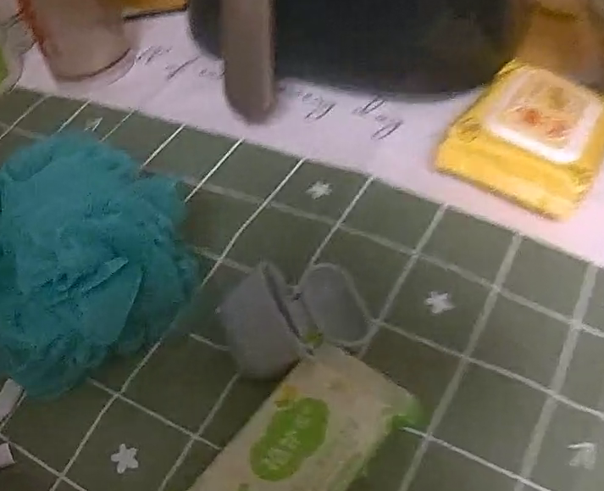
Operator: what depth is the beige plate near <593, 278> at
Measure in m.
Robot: The camera can't see the beige plate from here.
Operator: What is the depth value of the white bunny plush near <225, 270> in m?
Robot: I'd need a view that shows the white bunny plush, and this one doesn't.
